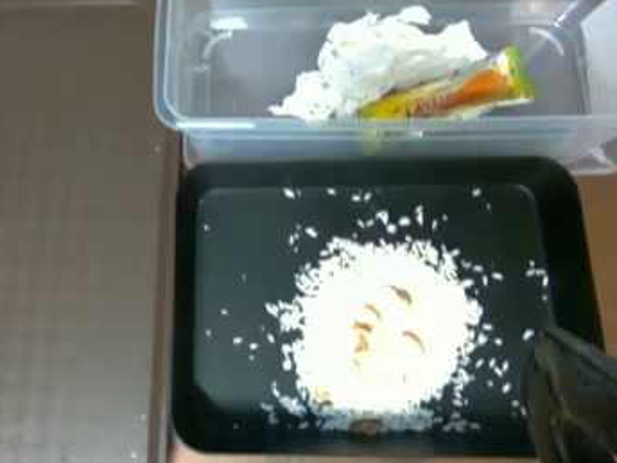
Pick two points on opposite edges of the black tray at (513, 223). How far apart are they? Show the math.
True span ≈ 27.3 cm
Edges: (176, 306), (596, 306)
Span in pixels = 596 - 176 = 420 px
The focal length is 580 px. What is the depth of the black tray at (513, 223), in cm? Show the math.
Depth = focal length × true span / span in pixels = 580 × 27.3 / 420 = 37.7 cm
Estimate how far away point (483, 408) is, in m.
0.379
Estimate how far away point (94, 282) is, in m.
0.424
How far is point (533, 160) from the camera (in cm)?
39.6
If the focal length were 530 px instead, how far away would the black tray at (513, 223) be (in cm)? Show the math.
Depth = focal length × true span / span in pixels = 530 × 27.3 / 420 = 34.5 cm
